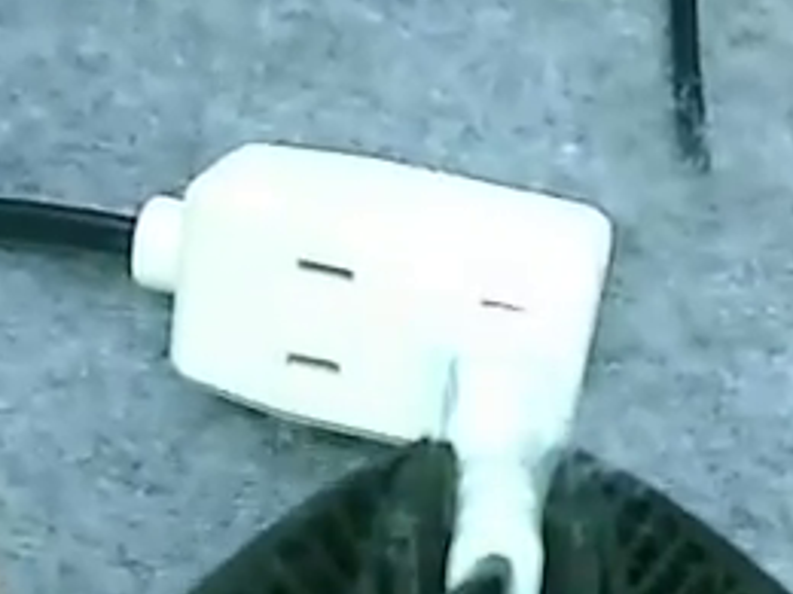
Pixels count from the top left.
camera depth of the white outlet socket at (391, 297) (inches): 6
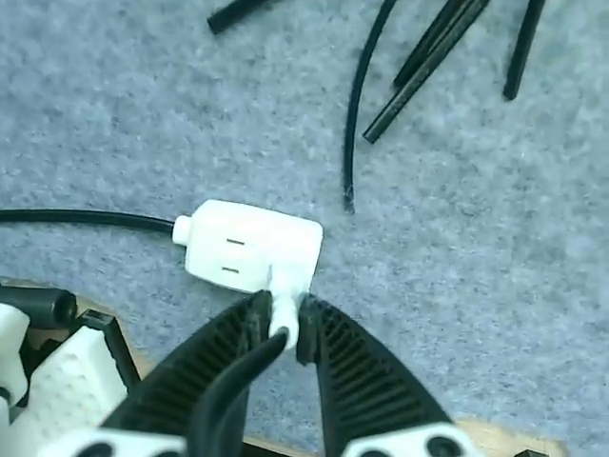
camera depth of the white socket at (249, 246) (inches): 6
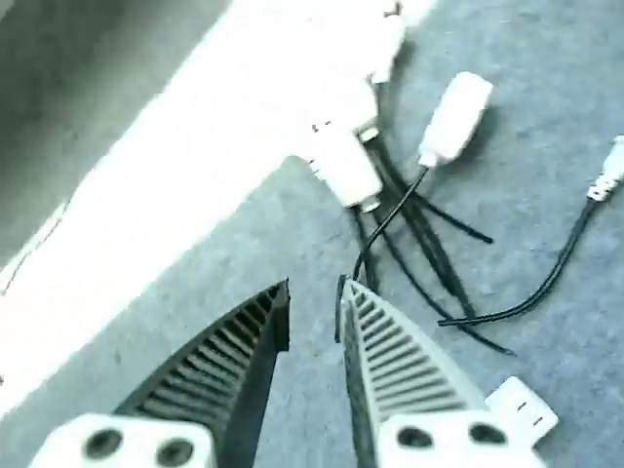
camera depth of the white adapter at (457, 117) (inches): 10
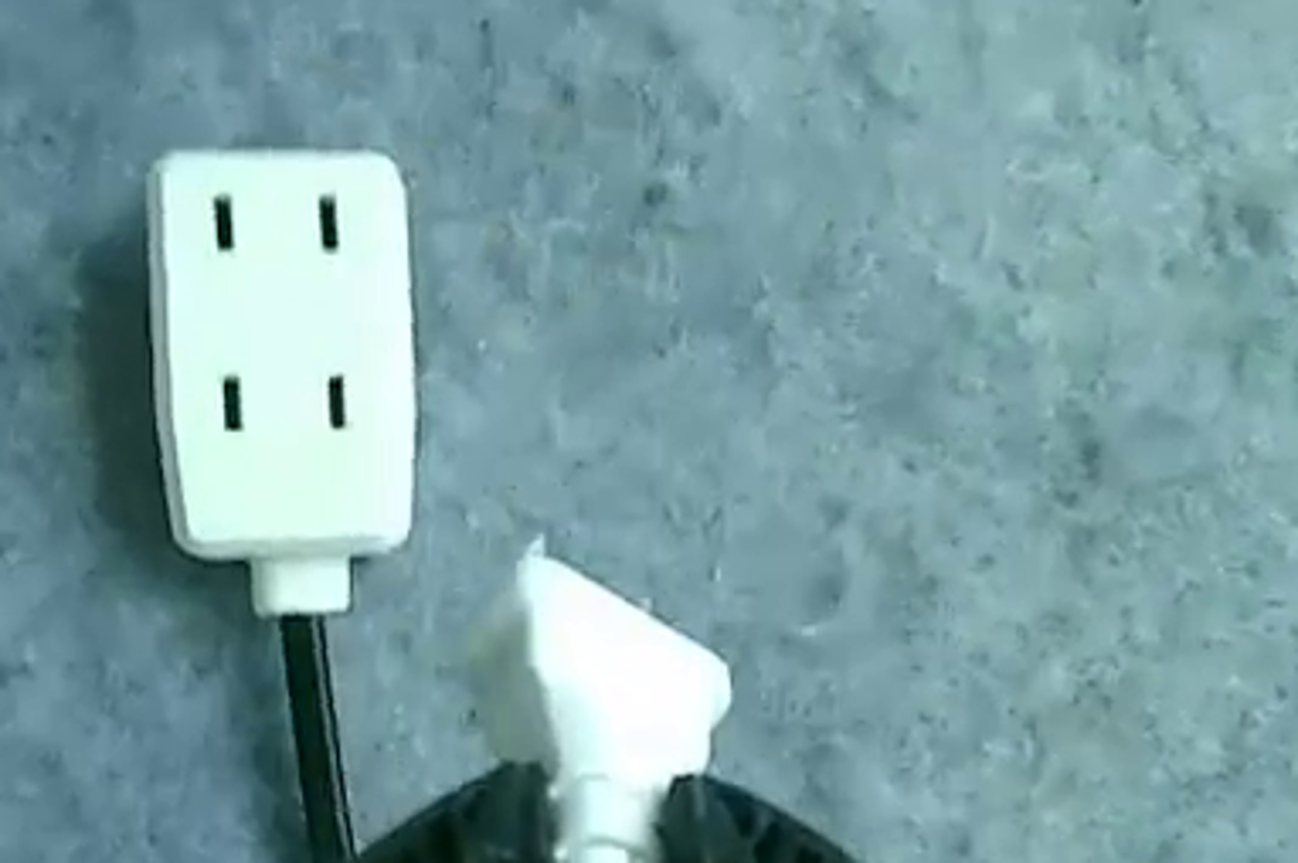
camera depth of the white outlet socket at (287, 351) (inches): 7
